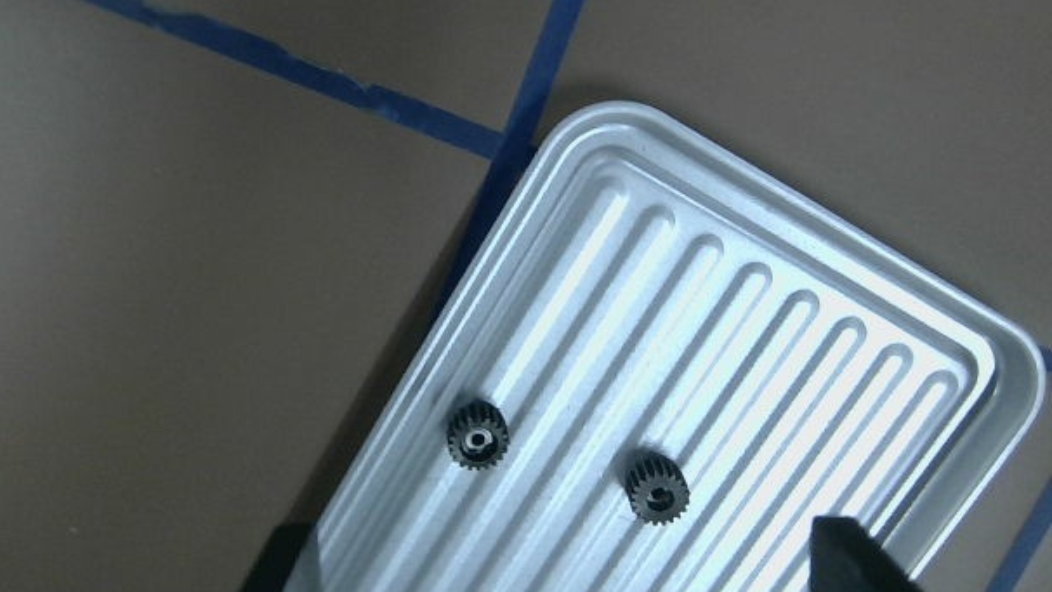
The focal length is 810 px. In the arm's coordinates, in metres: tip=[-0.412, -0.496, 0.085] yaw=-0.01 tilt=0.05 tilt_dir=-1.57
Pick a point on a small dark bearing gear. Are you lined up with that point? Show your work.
Small dark bearing gear: pixel (474, 429)
Going straight down, the gripper lands at: (535, 363)
Error right in the picture ≈ -0.021 m
Error up in the picture ≈ -0.022 m
Picture right, in the arm's axes = (cos(yaw), sin(yaw)) = (cos(-0.01), sin(-0.01)) = (1.000, -0.010)
Picture up, in the arm's axes = (-sin(yaw), cos(yaw)) = (0.010, 1.000)
Move = error right * picture right + error up * picture up = -0.021 * (1.000, -0.010) + (-0.022) * (0.010, 1.000) = (-0.021, -0.022) m
Goal = tip + move = (-0.412, -0.496) + (-0.021, -0.022) = (-0.433, -0.518) m
Distance to move = sqrt((-0.021)^2 + (-0.022)^2) = 0.030 m
Lined up (within 0.02 m)? 0.030 >= 0.02, so no
